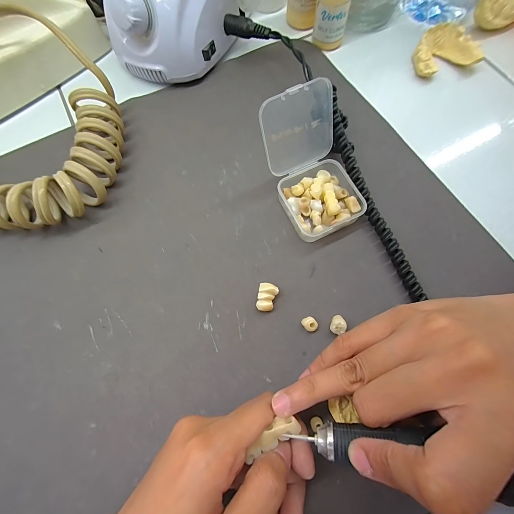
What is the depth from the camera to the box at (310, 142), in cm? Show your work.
Edge pixels: (288, 88), (330, 234)
Physical span across the view ≈ 11.5 cm
Span in the image = √((330 − 288)² + (234 − 88)²) = 152 px
Focal length ≈ 250 px
Distance = focal length × physical span ÷ span in the image = 250 × 11.5 ÷ 152 = 18.9 cm
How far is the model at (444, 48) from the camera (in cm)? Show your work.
Edge pixels: (412, 64), (478, 44)
Physical span across the view ≈ 6.9 cm
Span in the image = √((478 − 412)² + (64 − 44)²) = 69 px
Distance = focal length × physical span ÷ span in the image = 250 × 6.9 ÷ 69 = 25.0 cm
